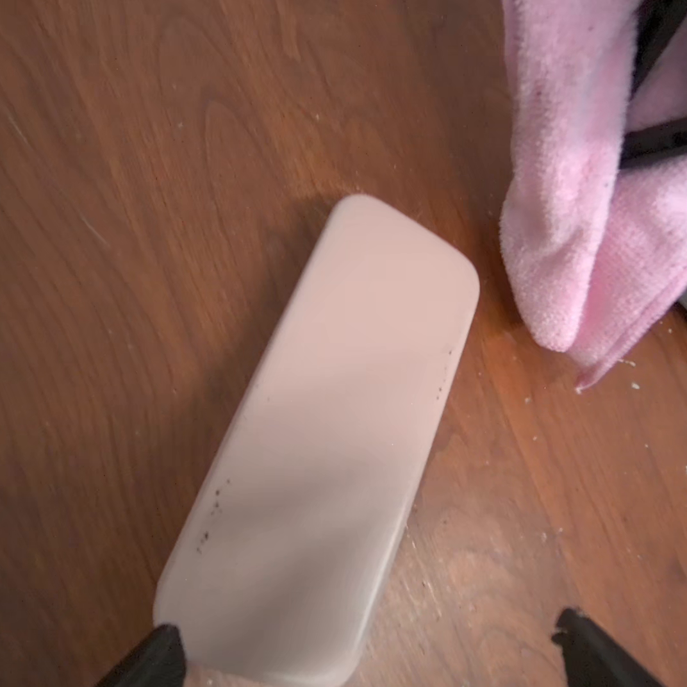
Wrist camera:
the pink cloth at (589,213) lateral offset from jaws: 72mm right
